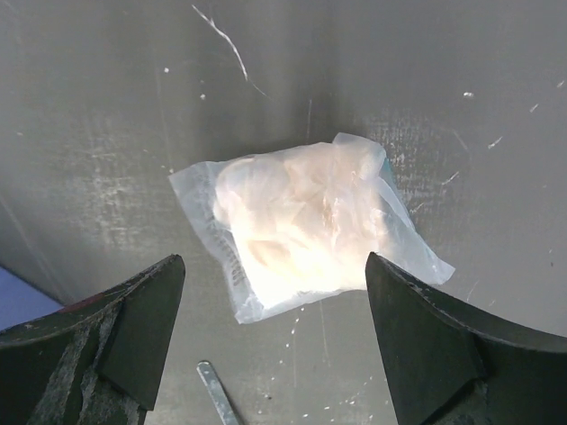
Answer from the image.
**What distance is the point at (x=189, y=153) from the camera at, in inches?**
Its depth is about 7 in.

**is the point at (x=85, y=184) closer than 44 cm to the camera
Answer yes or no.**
yes

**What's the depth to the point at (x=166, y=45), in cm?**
I'd say 17 cm.

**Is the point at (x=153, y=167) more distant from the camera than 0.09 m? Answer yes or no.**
yes

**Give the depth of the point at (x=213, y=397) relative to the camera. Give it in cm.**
Around 24 cm.

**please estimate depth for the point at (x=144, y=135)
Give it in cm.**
About 18 cm.

